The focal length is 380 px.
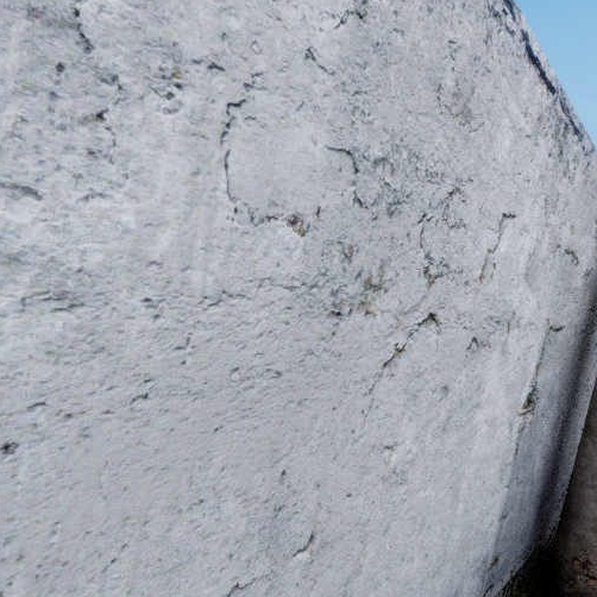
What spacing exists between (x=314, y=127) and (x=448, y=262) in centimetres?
179

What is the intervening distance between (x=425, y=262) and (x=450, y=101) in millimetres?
1200

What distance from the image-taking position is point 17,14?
126cm

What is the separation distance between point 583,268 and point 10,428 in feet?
25.3

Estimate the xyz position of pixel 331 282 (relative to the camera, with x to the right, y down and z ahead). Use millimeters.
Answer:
(206, -96, 2329)

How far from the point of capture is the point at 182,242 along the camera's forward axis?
1.70 m

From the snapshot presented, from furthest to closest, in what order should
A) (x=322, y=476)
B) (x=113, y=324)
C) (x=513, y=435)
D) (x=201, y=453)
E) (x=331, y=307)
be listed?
(x=513, y=435)
(x=322, y=476)
(x=331, y=307)
(x=201, y=453)
(x=113, y=324)

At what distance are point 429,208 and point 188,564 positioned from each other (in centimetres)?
278

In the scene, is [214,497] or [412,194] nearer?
[214,497]

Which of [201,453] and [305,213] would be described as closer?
[201,453]

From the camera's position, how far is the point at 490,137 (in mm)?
3343

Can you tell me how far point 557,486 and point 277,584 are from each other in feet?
27.9

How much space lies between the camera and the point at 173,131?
1601 millimetres

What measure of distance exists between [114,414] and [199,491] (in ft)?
2.15

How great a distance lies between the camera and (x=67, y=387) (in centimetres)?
149

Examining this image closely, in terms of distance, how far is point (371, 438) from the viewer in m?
2.90

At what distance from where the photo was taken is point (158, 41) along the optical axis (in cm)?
152

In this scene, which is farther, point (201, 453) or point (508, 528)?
point (508, 528)

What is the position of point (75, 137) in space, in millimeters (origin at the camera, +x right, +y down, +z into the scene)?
(-770, -557, 1396)

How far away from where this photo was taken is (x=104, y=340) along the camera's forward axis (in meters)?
1.55

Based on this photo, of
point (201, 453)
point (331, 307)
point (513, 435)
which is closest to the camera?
point (201, 453)

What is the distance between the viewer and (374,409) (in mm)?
2853

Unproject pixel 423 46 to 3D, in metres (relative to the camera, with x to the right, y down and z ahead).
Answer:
(0.84, -1.66, 2.54)
